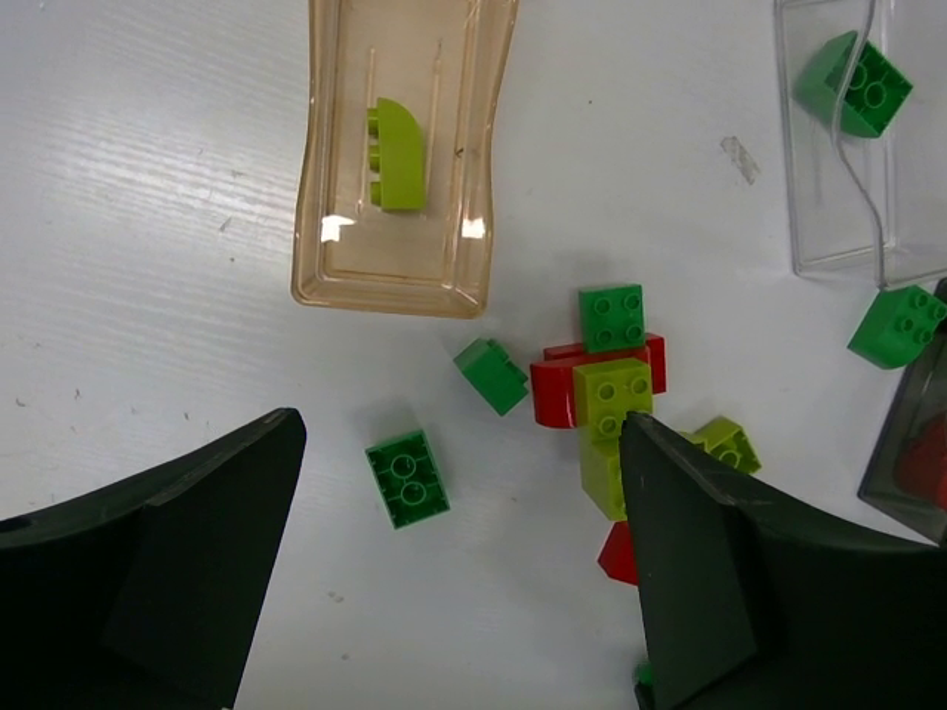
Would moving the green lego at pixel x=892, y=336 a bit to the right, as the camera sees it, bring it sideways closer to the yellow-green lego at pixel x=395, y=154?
no

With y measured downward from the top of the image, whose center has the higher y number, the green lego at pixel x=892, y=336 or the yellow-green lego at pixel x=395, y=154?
the green lego

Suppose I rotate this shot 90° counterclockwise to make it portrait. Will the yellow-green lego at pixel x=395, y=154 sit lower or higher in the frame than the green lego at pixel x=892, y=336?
lower

